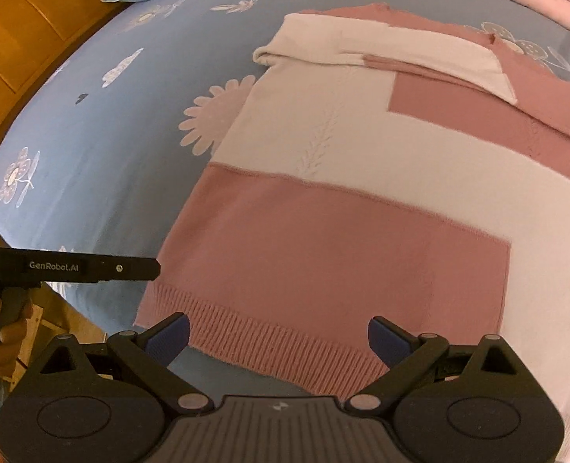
Prompt: So how far away from us is the surface at (x=328, y=273) in this picture?
A: 22.2 centimeters
B: 12.1 centimeters
C: 6.6 centimeters
D: 40.8 centimeters
Response: A: 22.2 centimeters

Prompt: Estimate how far the surface at (x=138, y=253) lies from the surface at (x=112, y=248) in the physical scene.
A: 0.5 centimeters
B: 4.4 centimeters
C: 1.0 centimeters
D: 2.1 centimeters
Response: B: 4.4 centimeters

Prompt: Find the depth of the surface at (x=246, y=187).
A: 69.1 centimeters
B: 27.1 centimeters
C: 110.3 centimeters
D: 43.3 centimeters
Response: B: 27.1 centimeters

Prompt: Is the surface at (x=324, y=196) nearer to the camera than the surface at (x=316, y=73), or the other way round?
A: the surface at (x=324, y=196)
B: the surface at (x=316, y=73)
Response: A: the surface at (x=324, y=196)

Prompt: Depth to the surface at (x=284, y=227), please.
A: 24.6 centimeters
B: 104.9 centimeters
C: 50.8 centimeters
D: 216.6 centimeters
Response: A: 24.6 centimeters

Prompt: Could you check if the surface at (x=112, y=248) is closer to the camera than 20 centimeters?
A: Yes
B: No
Response: B: No

Prompt: Work out how far the surface at (x=138, y=253) is from the camera's viewpoint.
A: 75.6 centimeters
B: 16.2 centimeters
C: 27.1 centimeters
D: 45.2 centimeters
Response: C: 27.1 centimeters

